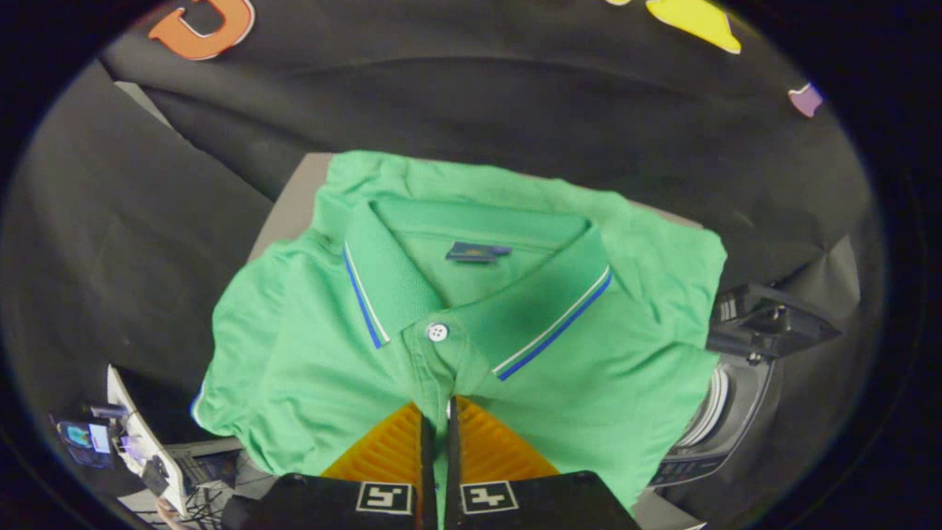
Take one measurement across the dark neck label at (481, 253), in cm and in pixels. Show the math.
True size ≈ 3.4 cm
Edges: (450, 251), (506, 256)
Apparent size = √((506 - 450)² + (256 - 251)²) = 56 px
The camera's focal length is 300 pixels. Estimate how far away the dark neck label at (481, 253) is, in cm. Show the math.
Distance from the camera = focal length · true size / apparent size = 300 · 3.4 / 56 = 18.2 cm
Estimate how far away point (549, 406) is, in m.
0.148
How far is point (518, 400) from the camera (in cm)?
15.1
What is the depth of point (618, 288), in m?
0.166
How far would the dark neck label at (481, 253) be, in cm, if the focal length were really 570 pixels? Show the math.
Distance from the camera = focal length · true size / apparent size = 570 · 3.4 / 56 = 34.6 cm
